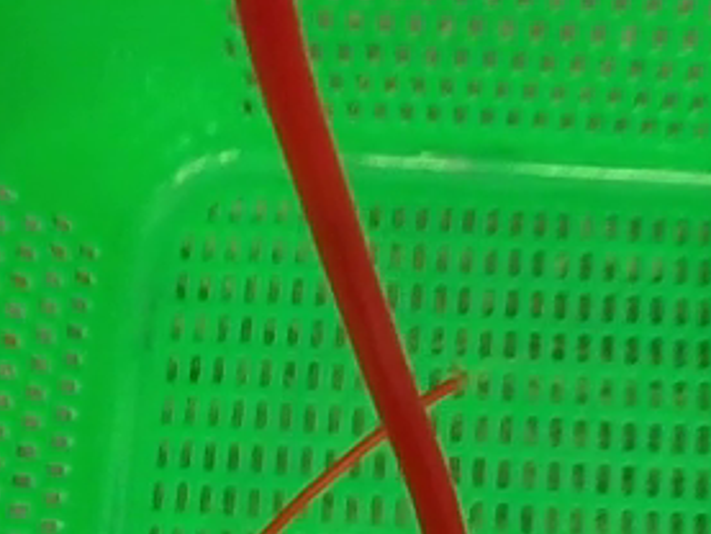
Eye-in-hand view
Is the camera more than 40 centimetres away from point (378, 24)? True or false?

False.

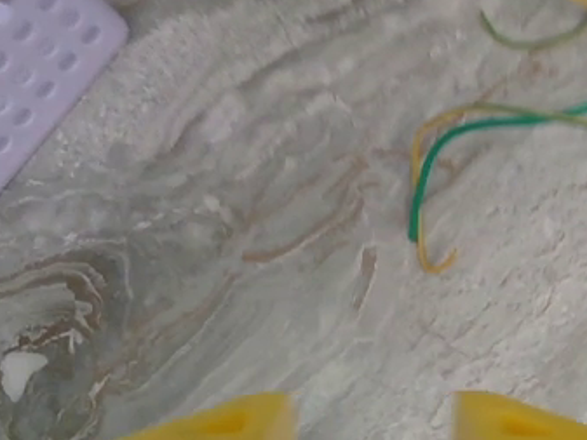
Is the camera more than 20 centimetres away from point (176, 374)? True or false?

True.

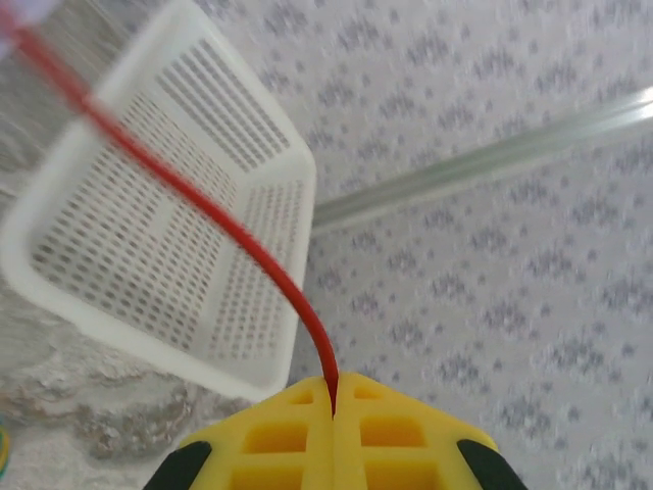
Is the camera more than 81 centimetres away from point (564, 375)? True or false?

False.

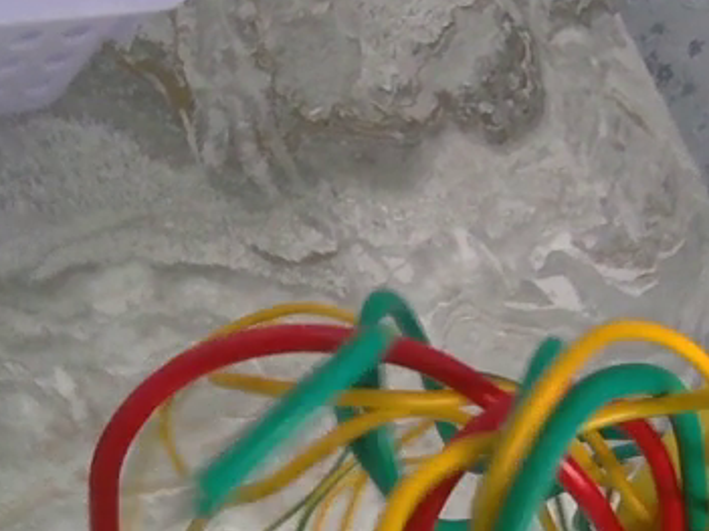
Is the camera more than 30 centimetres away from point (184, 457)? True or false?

False.

